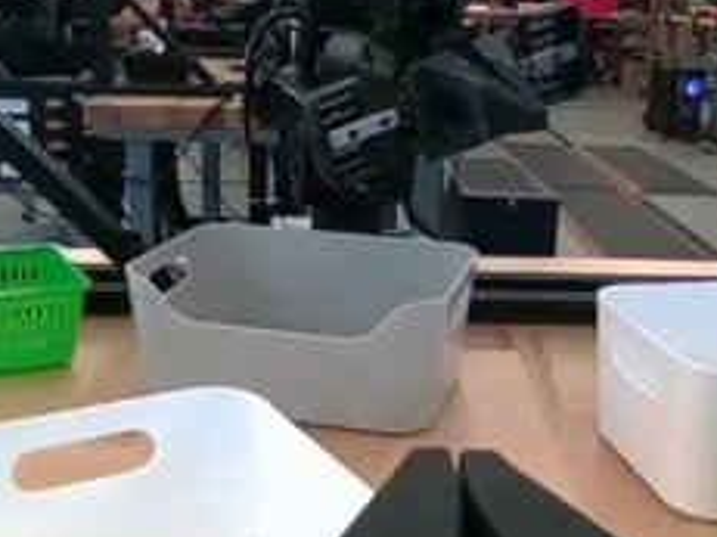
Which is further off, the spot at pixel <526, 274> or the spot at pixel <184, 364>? the spot at pixel <526, 274>
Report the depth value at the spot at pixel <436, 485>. about 9.2 cm
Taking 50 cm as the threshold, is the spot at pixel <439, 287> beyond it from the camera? yep
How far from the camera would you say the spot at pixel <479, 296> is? about 78.9 cm
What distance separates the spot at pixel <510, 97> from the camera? about 55.7 cm
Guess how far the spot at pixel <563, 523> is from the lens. about 8.2 cm
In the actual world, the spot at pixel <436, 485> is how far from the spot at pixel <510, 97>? about 48.4 cm
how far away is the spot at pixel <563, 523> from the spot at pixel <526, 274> about 77.0 cm
